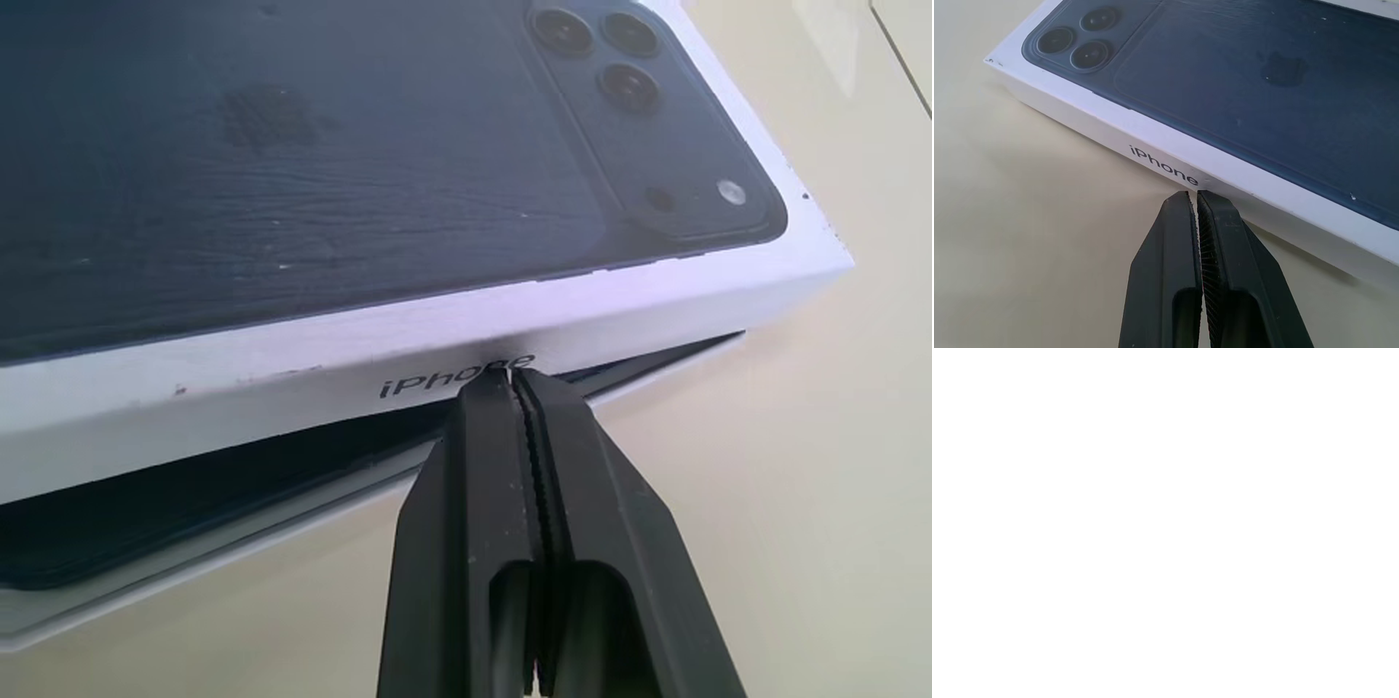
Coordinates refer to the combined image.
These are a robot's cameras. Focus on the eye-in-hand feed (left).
Q: Which has the larger depth value, the white box located at [190, 575] or the point at [476, 494]? Use a full sentence.
A: Depth comparison of the white box located at [190, 575] and the point at [476, 494]: the farther is the white box located at [190, 575].
Q: Find the real distance, not the image one, between the white box located at [190, 575] and the point at [282, 137]. I need it in metres. Round it. Use a full sentence.
A: The segment joining the white box located at [190, 575] and the point at [282, 137] has a length of 0.08 m.
Q: distance from camera to the point at [630, 188], in metres? Round it. Use a full sentence.
A: Seen from the camera, the point at [630, 188] lies at a depth of 0.11 m.
Q: I'd like to know the distance between the point at [311, 355] and the point at [409, 523]. I need it in metres. Round it. Use a full sentence.
A: From the point at [311, 355] to the point at [409, 523] it is 0.03 m.
